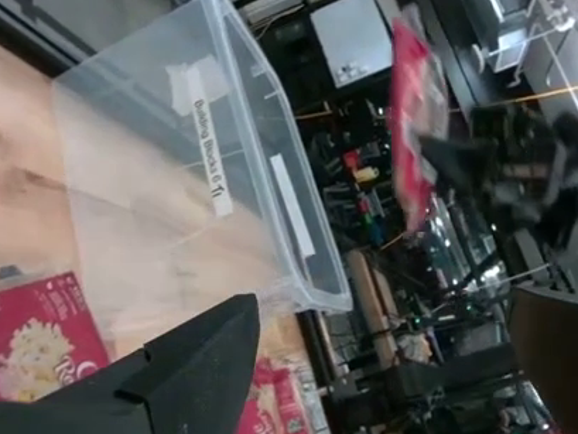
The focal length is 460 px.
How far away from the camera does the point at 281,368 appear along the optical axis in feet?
2.028

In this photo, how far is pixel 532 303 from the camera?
0.285 ft

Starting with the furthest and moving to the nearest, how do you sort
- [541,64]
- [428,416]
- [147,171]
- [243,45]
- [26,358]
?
[541,64] → [428,416] → [243,45] → [147,171] → [26,358]

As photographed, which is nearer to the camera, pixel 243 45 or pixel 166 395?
pixel 166 395

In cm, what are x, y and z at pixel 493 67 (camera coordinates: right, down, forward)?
(211.7, -154.9, 454.8)

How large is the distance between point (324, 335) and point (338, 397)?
12.2cm

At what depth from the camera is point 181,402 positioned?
70mm

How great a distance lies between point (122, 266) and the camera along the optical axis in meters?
0.326

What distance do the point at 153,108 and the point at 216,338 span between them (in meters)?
0.293

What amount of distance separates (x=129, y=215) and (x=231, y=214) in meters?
0.083

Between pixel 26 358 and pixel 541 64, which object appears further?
pixel 541 64

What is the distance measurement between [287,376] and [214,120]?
0.389 meters

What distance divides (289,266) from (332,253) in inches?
7.03

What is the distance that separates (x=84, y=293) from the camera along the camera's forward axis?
32.8 cm

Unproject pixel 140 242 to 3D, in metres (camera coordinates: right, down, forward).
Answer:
(-0.100, 0.018, 0.325)

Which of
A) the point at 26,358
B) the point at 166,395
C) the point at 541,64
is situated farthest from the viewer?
the point at 541,64

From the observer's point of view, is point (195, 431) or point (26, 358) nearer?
point (195, 431)

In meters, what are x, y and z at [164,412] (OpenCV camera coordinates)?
(-0.017, 0.027, 0.065)

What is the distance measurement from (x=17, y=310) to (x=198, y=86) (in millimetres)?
176

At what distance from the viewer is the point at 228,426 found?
8.7 cm

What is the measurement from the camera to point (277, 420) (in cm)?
53.1

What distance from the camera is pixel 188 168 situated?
32.0 cm

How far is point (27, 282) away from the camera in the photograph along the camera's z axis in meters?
0.267
